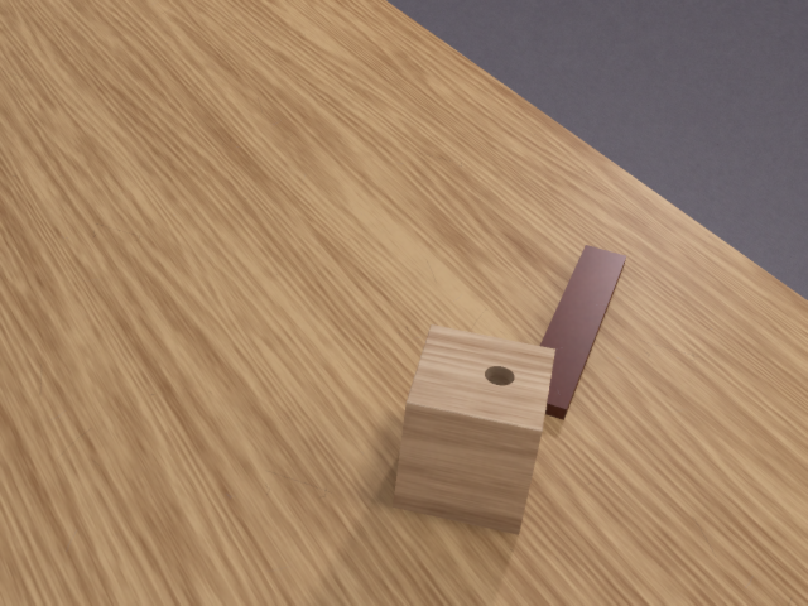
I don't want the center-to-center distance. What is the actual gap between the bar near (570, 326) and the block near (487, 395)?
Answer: 3 cm
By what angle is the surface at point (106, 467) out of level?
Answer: 0 deg
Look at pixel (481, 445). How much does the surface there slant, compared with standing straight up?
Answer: 0 deg
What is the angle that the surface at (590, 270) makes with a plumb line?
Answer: 90 deg
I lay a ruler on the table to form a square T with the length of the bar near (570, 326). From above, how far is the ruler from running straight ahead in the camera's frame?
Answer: 70 deg
